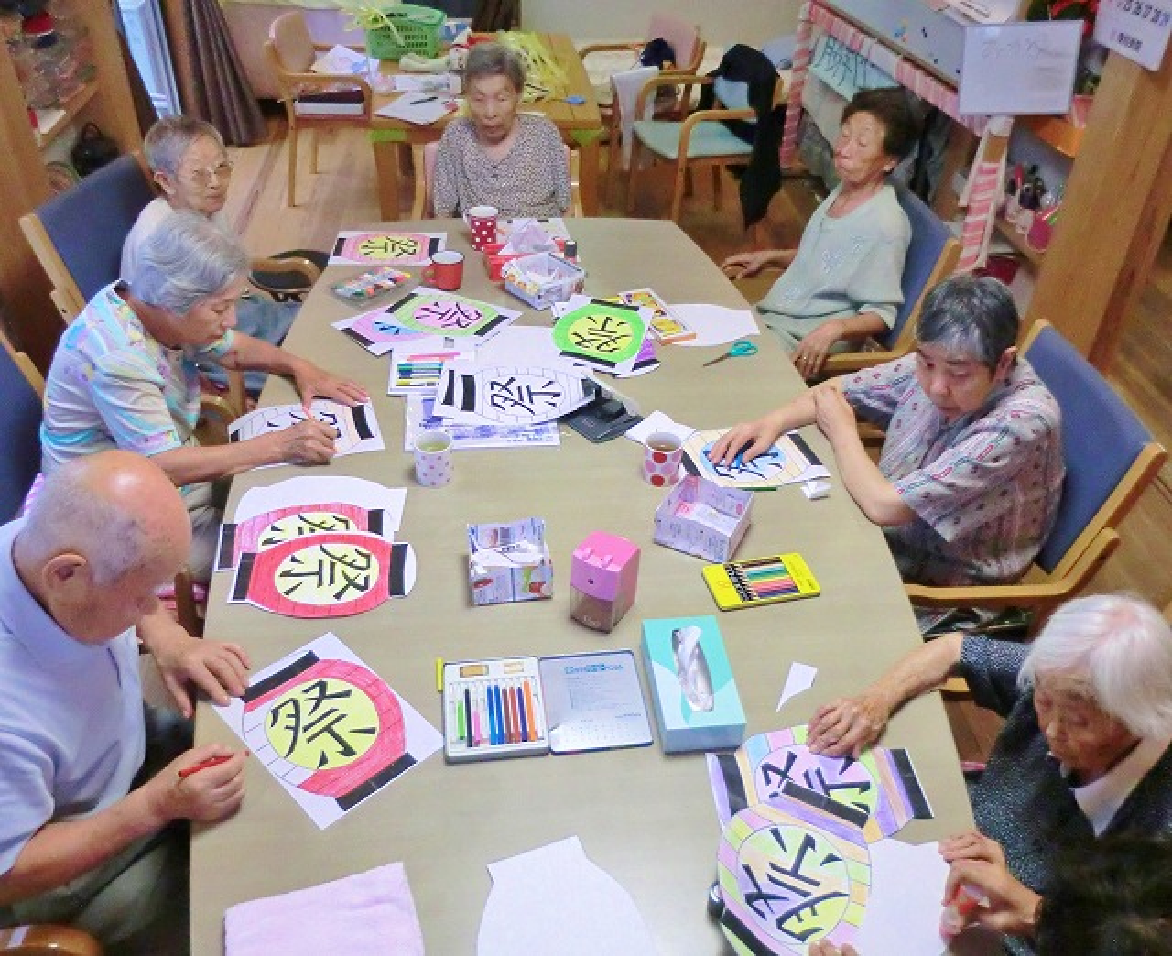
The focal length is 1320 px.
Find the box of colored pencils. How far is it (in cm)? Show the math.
Position in the image: (760, 581)
Edges: (707, 585), (813, 577)
Span in the image = sqrt((813 - 707)^2 + (585 - 577)^2) = 106 px
Actual span: about 18.0 cm
Depth = focal length * actual span / span in the image = 1320 * 18.0 / 106 = 224.2 cm
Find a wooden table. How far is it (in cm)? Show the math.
Position in the image: (440, 621)
Edges: (193, 951), (808, 429)
Span in the image = sqrt((808 - 193)^2 + (951 - 429)^2) = 807 px
Actual span: about 128.8 cm
Depth = focal length * actual span / span in the image = 1320 * 128.8 / 807 = 210.7 cm
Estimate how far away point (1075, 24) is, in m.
3.71
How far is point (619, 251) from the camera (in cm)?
338.8
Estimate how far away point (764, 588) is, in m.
2.23
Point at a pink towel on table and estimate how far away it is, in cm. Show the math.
Position in the image: (330, 918)
Edges: (224, 931), (414, 909)
Span in the image = sqrt((414 - 224)^2 + (931 - 909)^2) = 191 px
Actual span: about 25.5 cm
Depth = focal length * actual span / span in the image = 1320 * 25.5 / 191 = 176.2 cm
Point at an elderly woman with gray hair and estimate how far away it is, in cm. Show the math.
Position in the image: (162, 380)
Edges: (143, 244), (209, 574)
Span in the image = sqrt((209 - 143)^2 + (574 - 244)^2) = 337 px
Actual span: about 63.3 cm
Depth = focal length * actual span / span in the image = 1320 * 63.3 / 337 = 247.9 cm
